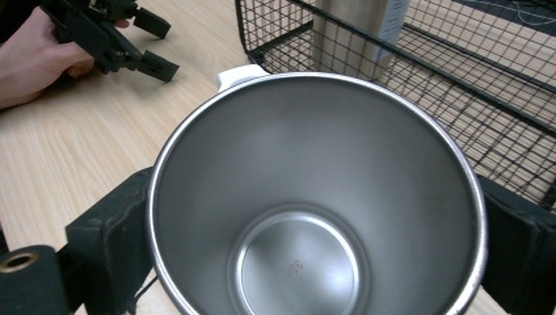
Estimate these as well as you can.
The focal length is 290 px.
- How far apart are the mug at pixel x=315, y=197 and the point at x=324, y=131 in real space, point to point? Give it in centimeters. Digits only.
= 2.6
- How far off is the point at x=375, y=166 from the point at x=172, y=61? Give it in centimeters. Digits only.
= 33.7
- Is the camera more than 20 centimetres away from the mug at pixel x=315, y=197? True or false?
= false
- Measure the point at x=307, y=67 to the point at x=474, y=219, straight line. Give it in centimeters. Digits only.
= 29.6
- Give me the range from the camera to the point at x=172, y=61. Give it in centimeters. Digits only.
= 35.9
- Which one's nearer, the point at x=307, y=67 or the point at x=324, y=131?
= point at x=324, y=131
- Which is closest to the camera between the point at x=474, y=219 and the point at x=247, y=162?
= point at x=474, y=219
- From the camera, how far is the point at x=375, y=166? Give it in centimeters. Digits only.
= 9.2
